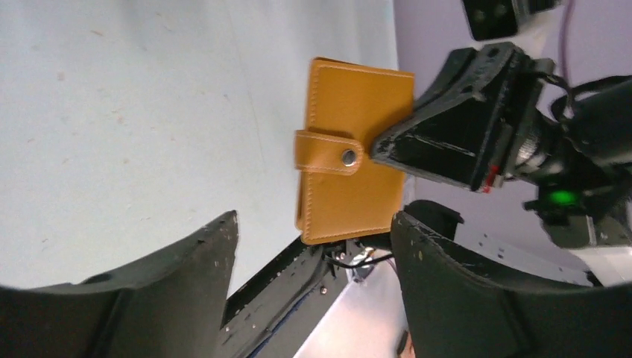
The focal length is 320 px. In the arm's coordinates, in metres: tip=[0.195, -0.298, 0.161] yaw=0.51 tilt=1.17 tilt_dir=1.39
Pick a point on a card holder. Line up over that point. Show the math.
Card holder: pixel (350, 104)
Spot straight below the gripper: (139, 197)
Offset right in the image ≈ 0.046 m
Offset up in the image ≈ 0.059 m
Image right, in the arm's axes = (cos(yaw), sin(yaw)) = (cos(0.51), sin(0.51)) = (0.873, 0.488)
Image up, in the arm's axes = (-sin(yaw), cos(yaw)) = (-0.488, 0.873)
Move = offset right * image right + offset up * image up = 0.046 * (0.873, 0.488) + 0.059 * (-0.488, 0.873) = (0.011, 0.074) m
Target = tip + move = (0.195, -0.298) + (0.011, 0.074) = (0.206, -0.224) m
Length of the move = sqrt(0.011^2 + 0.074^2) = 0.075 m
Already lined up (within 0.02 m)? 0.075 >= 0.02, so no
